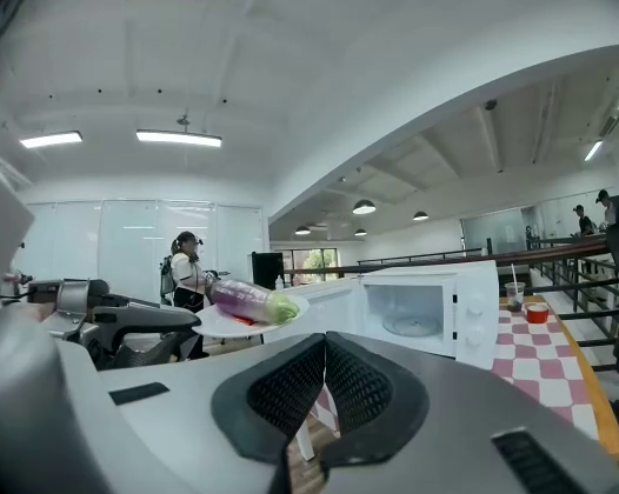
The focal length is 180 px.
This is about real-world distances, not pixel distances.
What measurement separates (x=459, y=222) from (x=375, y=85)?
4.63 m

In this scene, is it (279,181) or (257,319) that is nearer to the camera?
(257,319)

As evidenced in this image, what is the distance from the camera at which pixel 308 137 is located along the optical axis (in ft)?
8.24

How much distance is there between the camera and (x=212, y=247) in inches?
129.13

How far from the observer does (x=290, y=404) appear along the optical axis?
0.243 ft

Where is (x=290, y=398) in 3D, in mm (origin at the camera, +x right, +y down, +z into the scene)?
(-11, 77, 75)

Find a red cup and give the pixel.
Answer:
(537,313)

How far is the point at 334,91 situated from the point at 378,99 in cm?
91.4

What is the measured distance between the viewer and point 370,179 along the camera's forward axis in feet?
15.18

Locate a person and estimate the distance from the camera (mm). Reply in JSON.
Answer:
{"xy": [186, 271], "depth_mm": 1547}

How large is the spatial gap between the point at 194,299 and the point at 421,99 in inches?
110.90

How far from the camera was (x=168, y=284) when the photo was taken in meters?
1.55

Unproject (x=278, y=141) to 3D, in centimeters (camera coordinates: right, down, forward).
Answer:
(-68.1, -218.4, 337.4)

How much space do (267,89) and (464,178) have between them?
5539mm

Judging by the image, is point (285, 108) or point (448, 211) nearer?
point (285, 108)

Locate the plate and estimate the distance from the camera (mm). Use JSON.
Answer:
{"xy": [235, 322], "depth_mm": 183}

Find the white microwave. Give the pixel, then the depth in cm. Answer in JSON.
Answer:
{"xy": [424, 306], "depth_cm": 54.9}

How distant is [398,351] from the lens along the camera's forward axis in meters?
0.08

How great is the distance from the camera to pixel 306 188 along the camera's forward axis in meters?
2.56

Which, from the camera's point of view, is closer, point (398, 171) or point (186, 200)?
point (186, 200)

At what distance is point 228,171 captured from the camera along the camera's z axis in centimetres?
345.9
